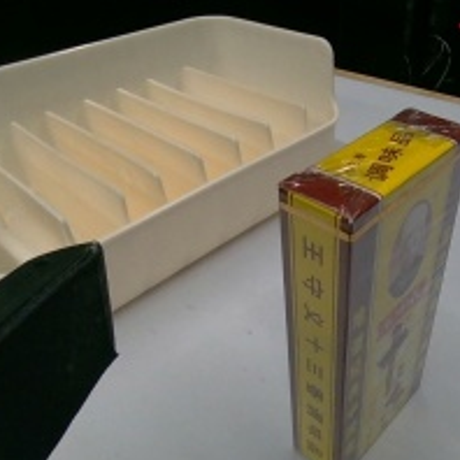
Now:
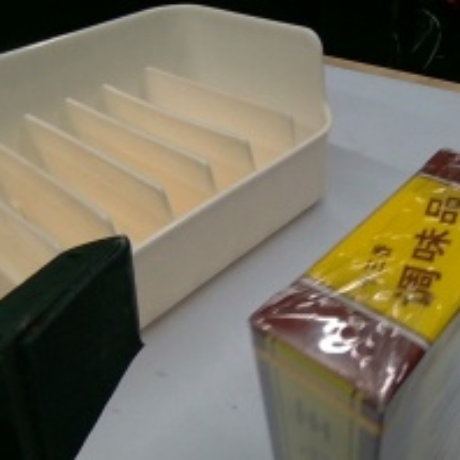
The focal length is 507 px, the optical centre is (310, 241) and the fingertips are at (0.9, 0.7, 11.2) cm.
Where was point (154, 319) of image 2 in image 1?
[185, 266]
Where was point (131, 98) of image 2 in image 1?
[171, 91]
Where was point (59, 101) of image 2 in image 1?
[111, 90]
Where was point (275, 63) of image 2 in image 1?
[293, 66]
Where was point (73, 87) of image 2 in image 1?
[122, 79]
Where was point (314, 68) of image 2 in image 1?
[326, 71]
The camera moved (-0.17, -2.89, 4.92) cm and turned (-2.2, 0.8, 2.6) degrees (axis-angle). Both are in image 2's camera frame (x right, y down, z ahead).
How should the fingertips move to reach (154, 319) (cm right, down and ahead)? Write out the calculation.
Match in image 1: (185, 266)
Lens distortion: small
Without the rotation = (185, 266) rotated by (2.2, -0.8, -2.6) degrees = (178, 252)
Disparity in y = 252 - 319 = -67 px
Pixels from centre = 252 - 241 = 11 px
Depth = (focal length × move down - pixels from centre × move ahead) / disparity = (507 × (-2.89) - 11 × 4.92) / (-67) = (-1465.23 - 54.12) / (-67) = -1519.35 / (-67) = 22.7 cm
Right of the camera = (x - centre x) × depth / focal length = (154 - 310) × 22.7 / 507 = -7.0 cm
Down from the camera = (y - centre y) × depth / focal length = (319 - 241) × 22.7 / 507 = 3.5 cm
From the fingertips = (right, down, depth) - fingertips = (-7.0, 3.5, 22.7) - (0.9, 0.7, 11.2) = (-7.9, 2.8, 11.5) cm
Would closing now pinch that exact spot? no
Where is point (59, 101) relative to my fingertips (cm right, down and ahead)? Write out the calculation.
Match in image 1: (111, 90)
Lens distortion: small
Without the rotation = (111, 90) rotated by (2.2, -0.8, -2.6) degrees = (93, 77)
Disparity in x = 93 - 59 = 34 px
Pixels from centre = 93 - 310 = -217 px
Depth = (focal length × move right - pixels from centre × move ahead) / disparity = (507 × (-0.17) - (-217) × 4.92) / 34 = (-86.19 - (-1067.64)) / 34 = 981.45 / 34 = 28.9 cm
Right of the camera ≈ -14.4 cm
Down from the camera ≈ -8.1 cm
From the fingertips = (right, down, depth) - fingertips = (-14.4, -8.1, 28.9) - (0.9, 0.7, 11.2) = (-15.3, -8.8, 17.7) cm
Would closing now pinch that exact spot? no
